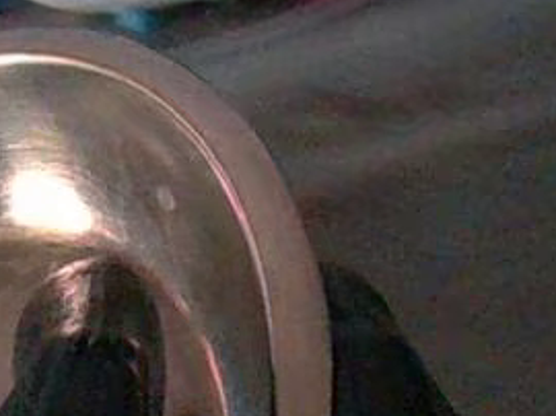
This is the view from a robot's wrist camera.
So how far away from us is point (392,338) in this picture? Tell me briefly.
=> Point (392,338) is at a depth of 7.6 centimeters.
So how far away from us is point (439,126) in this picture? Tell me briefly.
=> Point (439,126) is at a depth of 26.3 centimeters.
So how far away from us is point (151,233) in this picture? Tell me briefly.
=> Point (151,233) is at a depth of 12.6 centimeters.
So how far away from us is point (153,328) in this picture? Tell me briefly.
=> Point (153,328) is at a depth of 8.3 centimeters.
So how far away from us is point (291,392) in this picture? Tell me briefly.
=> Point (291,392) is at a depth of 7.4 centimeters.
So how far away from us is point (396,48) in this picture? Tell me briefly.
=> Point (396,48) is at a depth of 31.1 centimeters.
